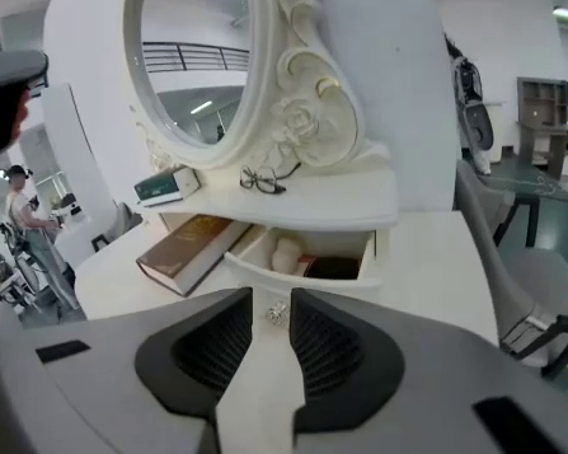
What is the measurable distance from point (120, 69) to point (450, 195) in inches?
37.88

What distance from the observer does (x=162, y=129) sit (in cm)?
45.3

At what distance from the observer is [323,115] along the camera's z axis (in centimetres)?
25.6

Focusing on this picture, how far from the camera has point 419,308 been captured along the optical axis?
0.194m

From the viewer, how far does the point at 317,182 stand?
305mm

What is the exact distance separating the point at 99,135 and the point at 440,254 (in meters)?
1.500

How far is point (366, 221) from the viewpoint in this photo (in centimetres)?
18.7

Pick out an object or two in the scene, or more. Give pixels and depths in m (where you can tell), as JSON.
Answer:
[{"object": "drawer", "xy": [304, 276]}, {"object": "worktop", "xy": [439, 271], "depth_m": 0.217}]

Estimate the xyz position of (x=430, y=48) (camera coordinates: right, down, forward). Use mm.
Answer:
(213, -236, 161)

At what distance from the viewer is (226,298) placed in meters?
0.096

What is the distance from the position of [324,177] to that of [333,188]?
5.2 cm

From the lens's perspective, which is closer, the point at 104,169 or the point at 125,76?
the point at 125,76

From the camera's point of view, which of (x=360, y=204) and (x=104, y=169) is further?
(x=104, y=169)

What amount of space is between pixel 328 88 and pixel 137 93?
568 mm

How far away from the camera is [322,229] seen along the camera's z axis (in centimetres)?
21.3

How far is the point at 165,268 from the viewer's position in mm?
287

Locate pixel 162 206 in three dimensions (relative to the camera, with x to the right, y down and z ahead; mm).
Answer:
(-336, -47, 470)
